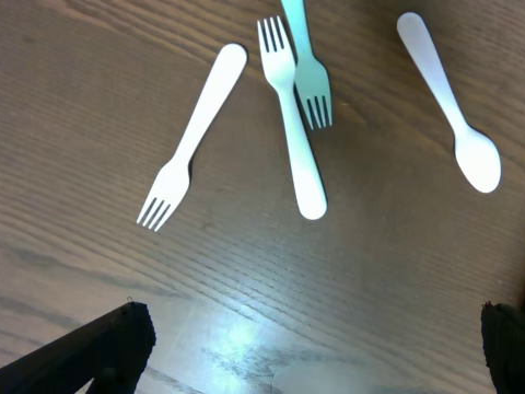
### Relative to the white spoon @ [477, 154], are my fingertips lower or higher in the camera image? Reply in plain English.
In the camera image, the fingertips appear lower than the white spoon @ [477, 154].

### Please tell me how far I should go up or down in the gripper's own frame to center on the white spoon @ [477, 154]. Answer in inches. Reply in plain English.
For the arm to point straight at the white spoon @ [477, 154], its up/down shift in the gripper's frame is 0.9 inches down.

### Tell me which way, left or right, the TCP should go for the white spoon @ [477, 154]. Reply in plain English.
Relative to my fingers, the white spoon @ [477, 154] is on my right.

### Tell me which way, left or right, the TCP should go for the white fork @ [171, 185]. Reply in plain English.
Relative to my fingers, the white fork @ [171, 185] is on my left.

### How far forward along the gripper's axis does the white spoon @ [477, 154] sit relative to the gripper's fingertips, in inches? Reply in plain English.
Measured along the approach axis, the fingertips are short of the white spoon @ [477, 154] by 7.9 inches.

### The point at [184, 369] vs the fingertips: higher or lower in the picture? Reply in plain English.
The point at [184, 369] is lower in the picture.

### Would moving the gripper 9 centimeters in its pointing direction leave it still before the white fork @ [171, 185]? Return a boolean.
True

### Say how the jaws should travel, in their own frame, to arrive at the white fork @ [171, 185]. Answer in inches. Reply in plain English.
In the end effector's frame, the offset from the fingertips to the white fork @ [171, 185] is 4.5 inches left, 1.7 inches down and 7.4 inches forward.

